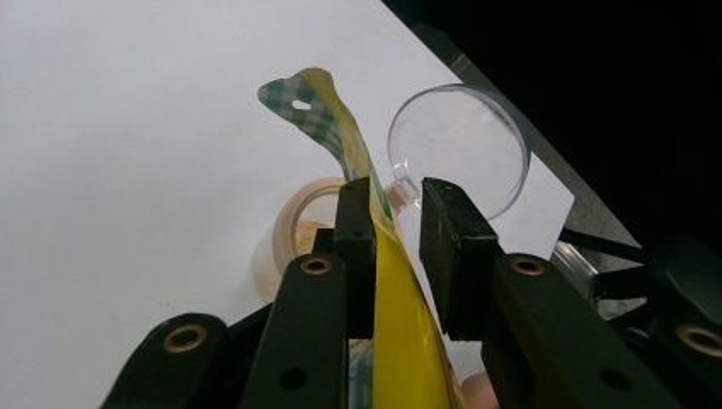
> Which is nearest the camera out of the spot at pixel x=702, y=261 and the small beige round pot @ x=297, y=234?
small beige round pot @ x=297, y=234
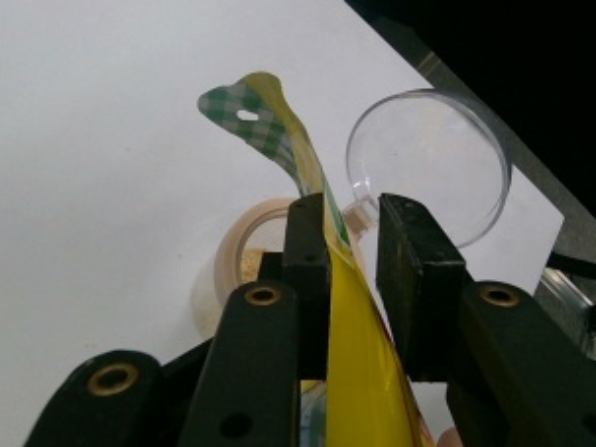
> Which is nearest the camera out of the spot at pixel x=518, y=278 and the tan tape roll @ x=244, y=270?
tan tape roll @ x=244, y=270
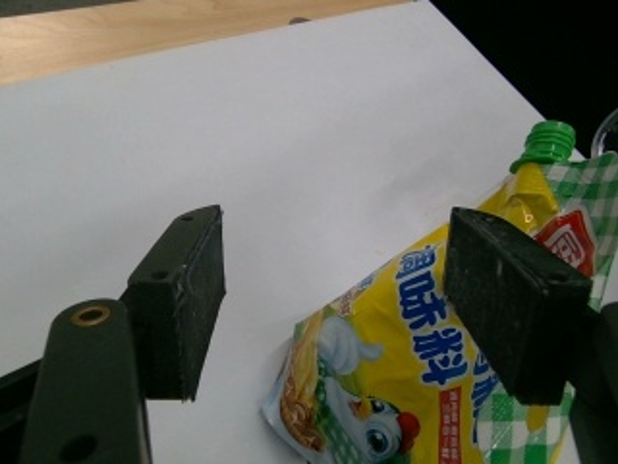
> Which is nearest the camera out of the green cap @ x=549, y=144 and the spot at pixel x=85, y=84?
green cap @ x=549, y=144
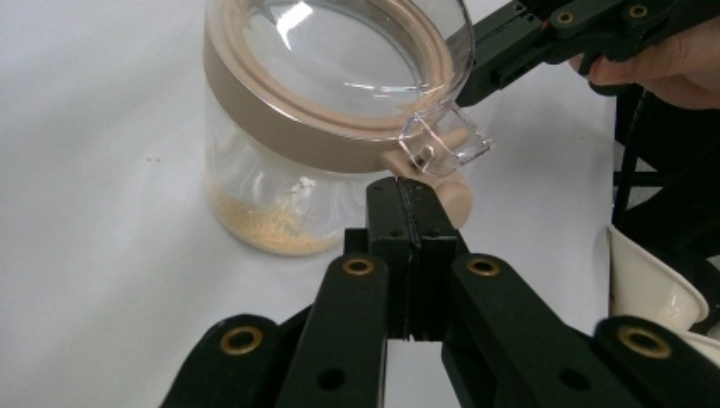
> Which is nearest the camera out of the spot at pixel x=121, y=34 and the little tan powder @ x=267, y=230?
little tan powder @ x=267, y=230
